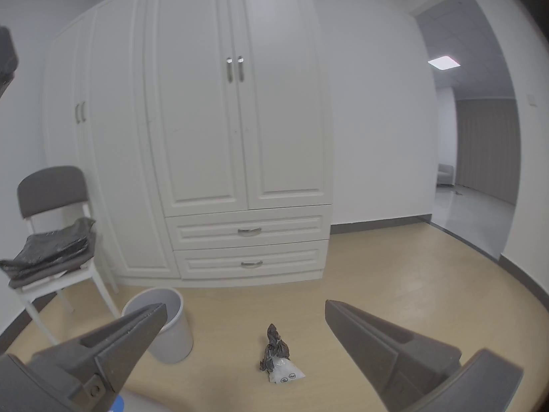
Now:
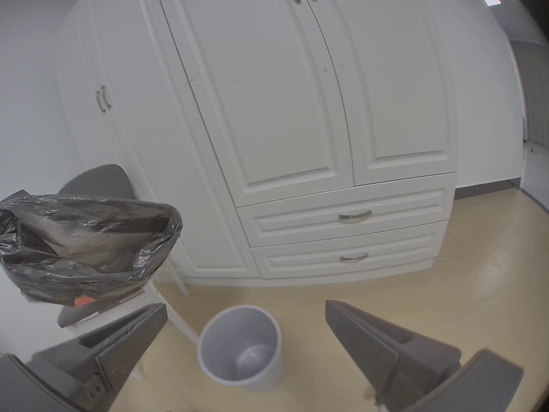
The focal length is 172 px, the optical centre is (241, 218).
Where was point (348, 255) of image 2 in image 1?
[247, 261]
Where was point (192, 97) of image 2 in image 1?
[147, 133]
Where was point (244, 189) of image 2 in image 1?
[172, 204]
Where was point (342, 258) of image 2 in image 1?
[243, 264]
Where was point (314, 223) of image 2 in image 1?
[220, 235]
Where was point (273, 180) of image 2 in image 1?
[193, 200]
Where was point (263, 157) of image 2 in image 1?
[187, 183]
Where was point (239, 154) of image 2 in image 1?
[172, 179]
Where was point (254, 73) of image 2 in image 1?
[190, 126]
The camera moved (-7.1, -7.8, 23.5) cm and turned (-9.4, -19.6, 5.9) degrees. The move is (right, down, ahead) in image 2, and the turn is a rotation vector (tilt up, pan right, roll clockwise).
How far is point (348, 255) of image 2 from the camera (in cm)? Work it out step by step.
Same point in image 1: (247, 261)
Lens distortion: too large to triangulate
Depth ~ 58.8 cm
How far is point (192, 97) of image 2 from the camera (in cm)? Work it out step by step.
Same point in image 1: (147, 133)
Lens distortion: too large to triangulate
Depth ~ 44.9 cm
